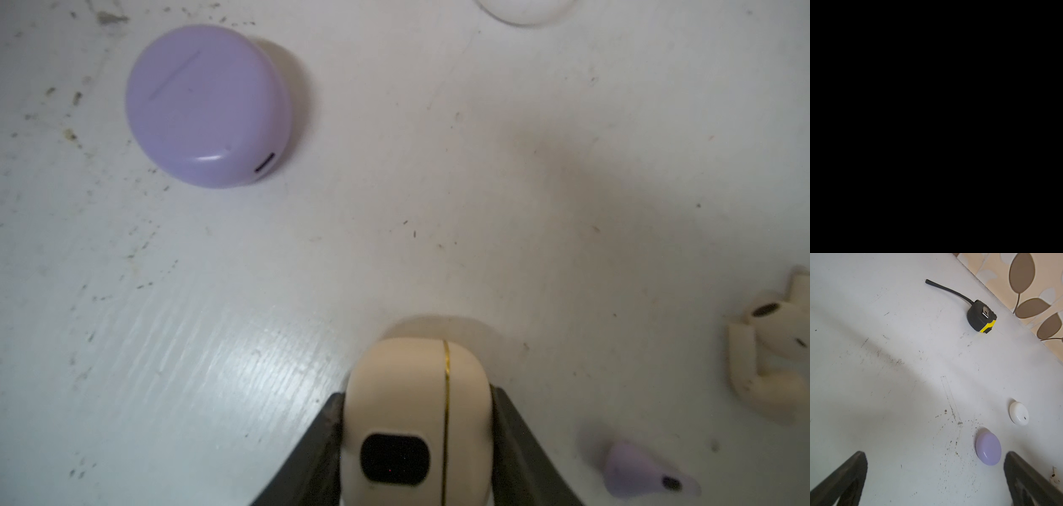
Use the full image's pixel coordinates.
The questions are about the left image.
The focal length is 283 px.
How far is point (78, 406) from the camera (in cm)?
9.6
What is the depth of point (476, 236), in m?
0.103
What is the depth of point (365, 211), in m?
0.102
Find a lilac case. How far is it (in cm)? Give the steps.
Position in the image: (205, 104)
Opposite edges: (208, 25), (208, 187)
Size in pixels = 187 - 25 = 162 px
Real size ≈ 4.8 cm
Distance = focal length * real size / size in pixels = 283 * 4.8 / 162 = 8.4 cm
